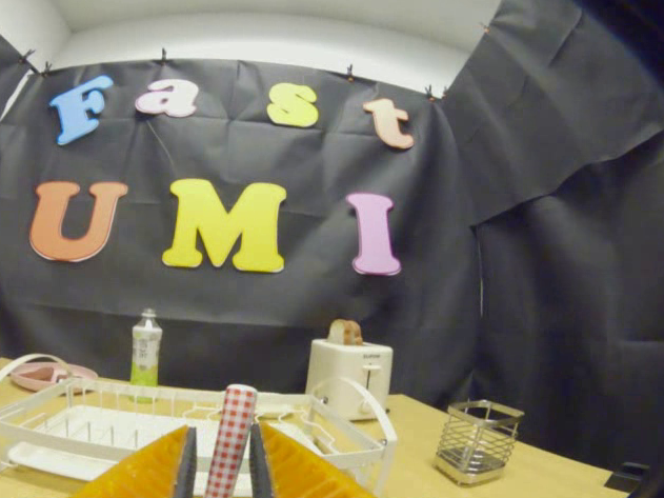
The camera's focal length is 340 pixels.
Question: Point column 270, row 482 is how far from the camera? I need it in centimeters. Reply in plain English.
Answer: Approximately 8.3cm.

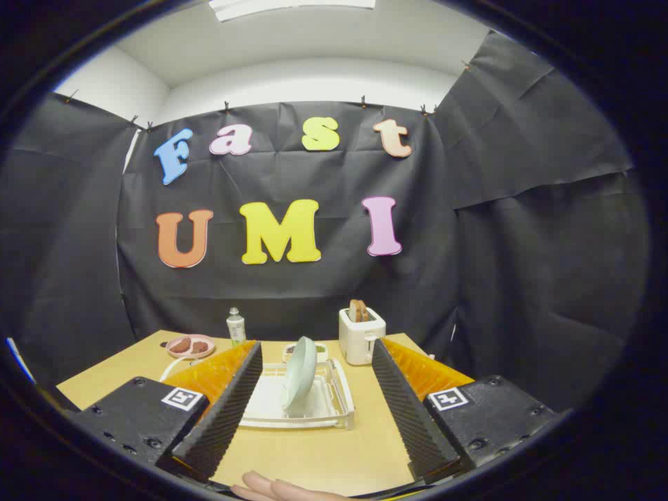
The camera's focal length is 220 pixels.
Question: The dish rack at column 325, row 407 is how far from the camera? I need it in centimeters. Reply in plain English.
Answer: Approximately 39.0cm.

